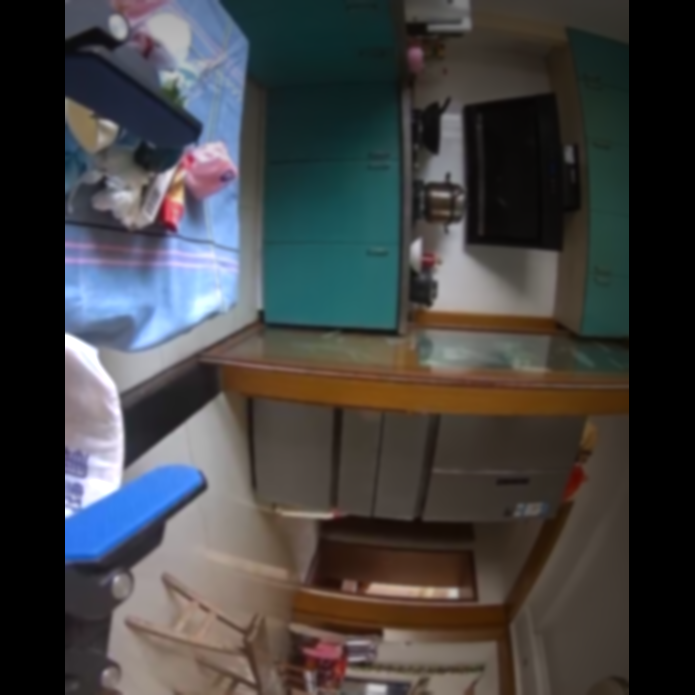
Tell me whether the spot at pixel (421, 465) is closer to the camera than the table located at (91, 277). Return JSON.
{"value": false}
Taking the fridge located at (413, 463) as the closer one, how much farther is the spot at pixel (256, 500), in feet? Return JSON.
{"value_ft": 1.0}
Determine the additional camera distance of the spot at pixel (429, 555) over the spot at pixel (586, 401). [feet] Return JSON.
{"value_ft": 9.6}
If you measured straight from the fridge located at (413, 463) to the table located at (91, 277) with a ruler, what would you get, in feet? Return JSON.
{"value_ft": 6.0}
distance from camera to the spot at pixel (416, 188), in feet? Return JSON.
{"value_ft": 6.2}
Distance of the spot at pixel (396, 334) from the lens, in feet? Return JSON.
{"value_ft": 6.3}
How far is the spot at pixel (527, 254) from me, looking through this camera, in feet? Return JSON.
{"value_ft": 7.2}
